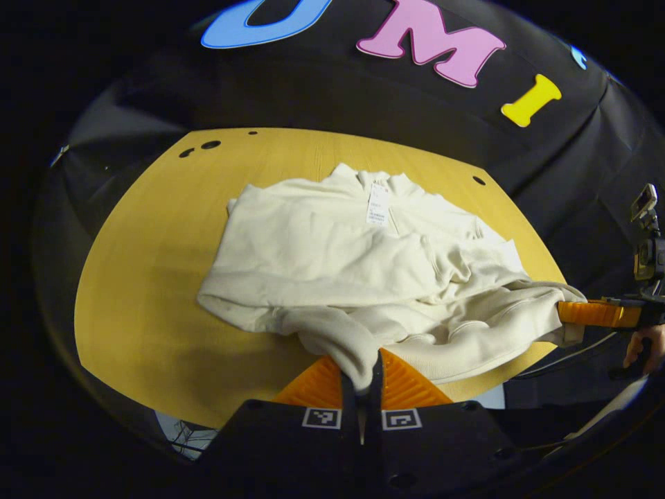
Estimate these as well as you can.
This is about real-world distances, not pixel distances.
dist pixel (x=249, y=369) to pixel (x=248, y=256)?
Approximately 0.147 meters.
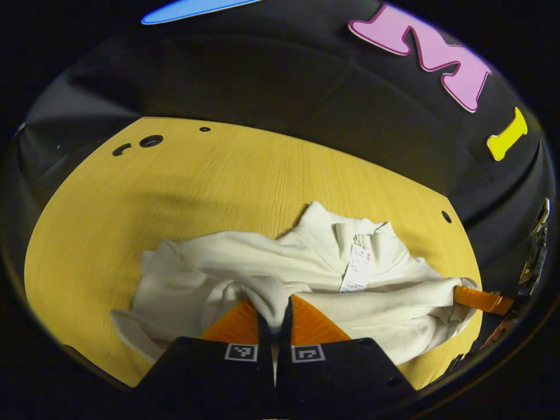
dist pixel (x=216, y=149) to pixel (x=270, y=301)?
Approximately 0.325 meters.
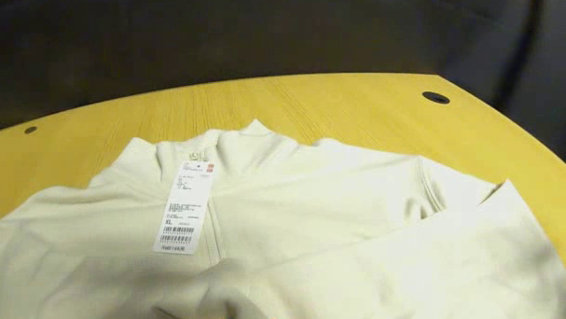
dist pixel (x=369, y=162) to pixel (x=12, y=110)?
Approximately 0.601 meters.
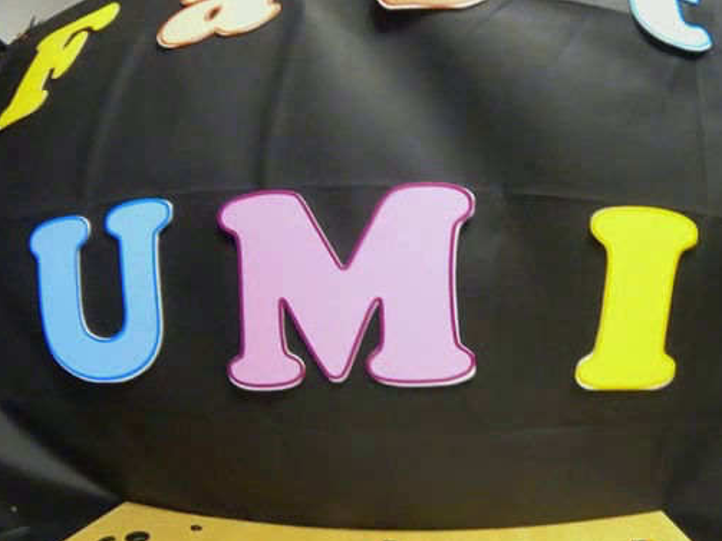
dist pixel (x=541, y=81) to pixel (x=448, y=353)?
Approximately 0.530 meters.
